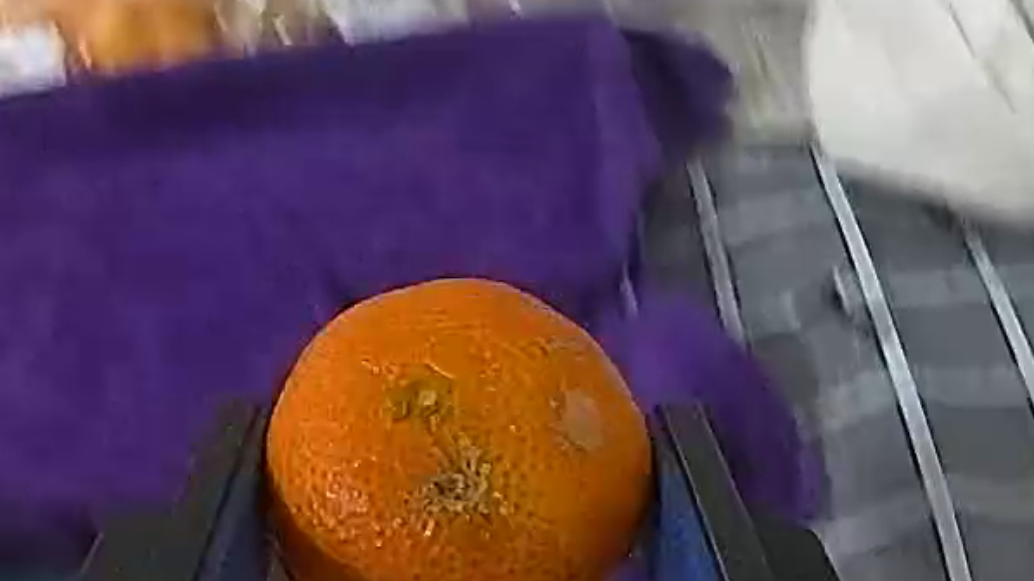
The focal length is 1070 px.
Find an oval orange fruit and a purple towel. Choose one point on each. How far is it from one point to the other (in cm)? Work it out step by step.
Oval orange fruit: pixel (452, 443), depth ≈ 9.8 cm
Purple towel: pixel (0, 325), depth ≈ 36.0 cm
Difference across the image ≈ 16.9 cm
Depth difference = 36.0 - 9.8 = 26.2 cm
Straight-line distance = √(difference across the image² + depth difference²) = √(16.9² + 26.2²) = 31.2 cm
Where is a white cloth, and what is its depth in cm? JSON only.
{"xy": [989, 45], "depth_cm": 28.9}
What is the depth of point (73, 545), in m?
0.258
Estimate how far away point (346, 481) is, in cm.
9.7
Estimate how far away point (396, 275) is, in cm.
34.5
